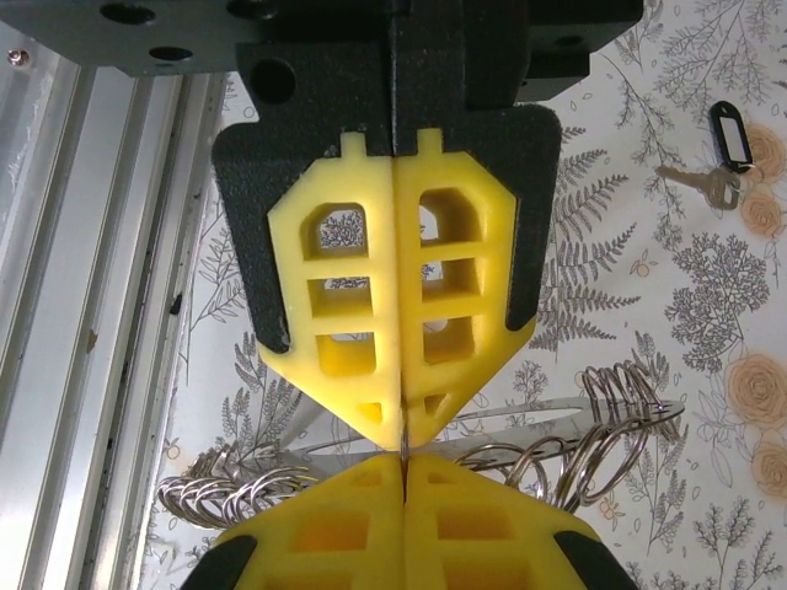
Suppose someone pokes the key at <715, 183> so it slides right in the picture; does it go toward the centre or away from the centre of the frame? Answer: away from the centre
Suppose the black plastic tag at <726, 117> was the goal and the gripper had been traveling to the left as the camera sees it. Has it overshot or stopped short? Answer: overshot
